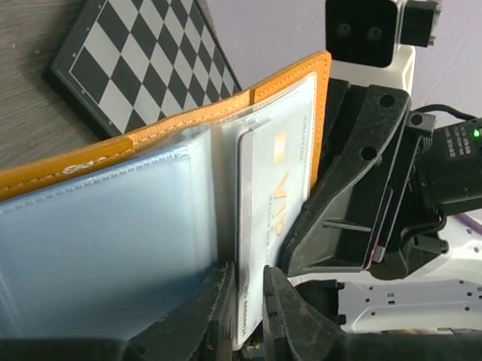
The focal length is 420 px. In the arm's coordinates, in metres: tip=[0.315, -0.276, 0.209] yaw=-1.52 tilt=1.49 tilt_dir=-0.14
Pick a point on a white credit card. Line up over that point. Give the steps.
White credit card: pixel (274, 197)
Where the gripper would land: (245, 268)
Error right in the picture ≈ 0.000 m
Error up in the picture ≈ 0.027 m
Picture right, in the arm's axes = (cos(yaw), sin(yaw)) = (cos(-1.52), sin(-1.52)) = (0.051, -0.999)
Picture up, in the arm's axes = (-sin(yaw), cos(yaw)) = (0.999, 0.051)
Move = error right × picture right + error up × picture up = 0.000 × (0.051, -0.999) + 0.027 × (0.999, 0.051) = (0.027, 0.001) m
Goal = tip + move = (0.315, -0.276) + (0.027, 0.001) = (0.342, -0.275) m
Length of the move = √(0.027² + 0.001²) = 0.027 m
Lined up before the move (within 0.02 m)? 0.027 ≥ 0.02, so no
